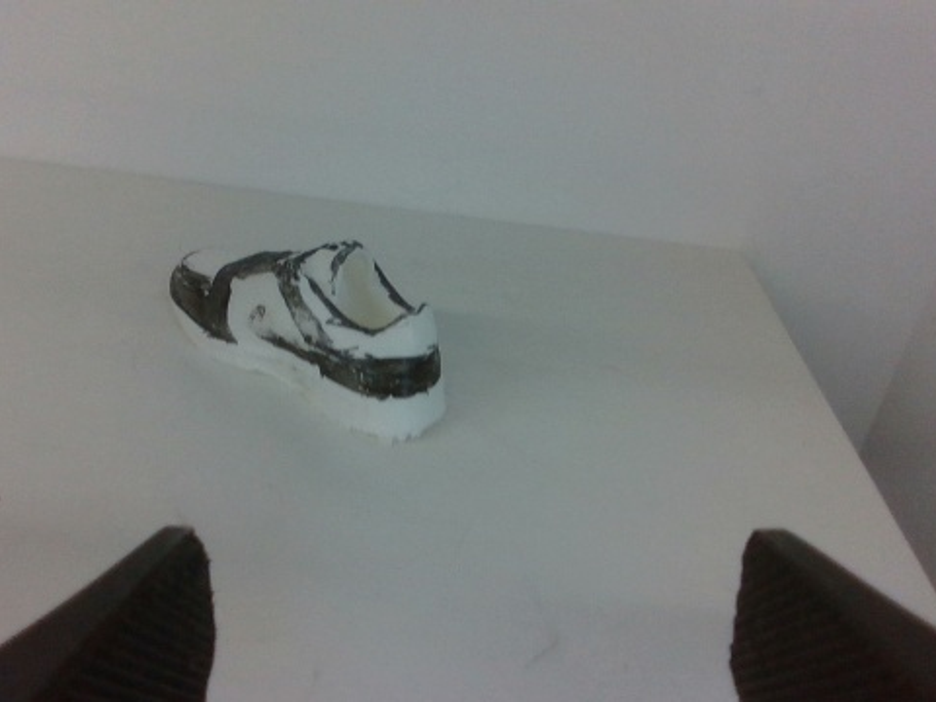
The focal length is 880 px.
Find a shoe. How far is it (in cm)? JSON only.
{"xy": [312, 334], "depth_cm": 38.5}
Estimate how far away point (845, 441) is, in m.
0.429
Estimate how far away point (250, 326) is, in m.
0.415
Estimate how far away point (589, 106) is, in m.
0.592
